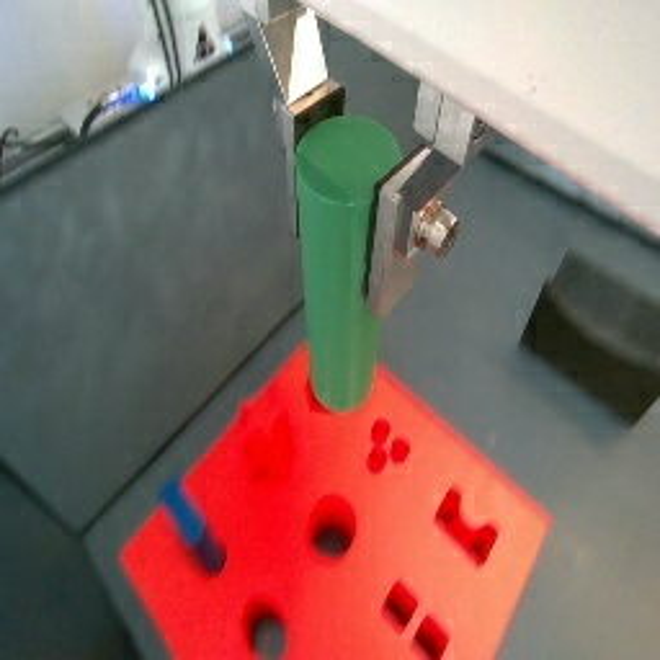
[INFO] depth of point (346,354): 6.6 inches
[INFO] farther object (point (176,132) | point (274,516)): Point (176,132)
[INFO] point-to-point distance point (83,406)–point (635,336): 21.9 inches
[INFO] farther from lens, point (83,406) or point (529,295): Point (529,295)
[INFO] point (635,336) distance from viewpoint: 17.0 inches
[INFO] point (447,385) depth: 16.6 inches
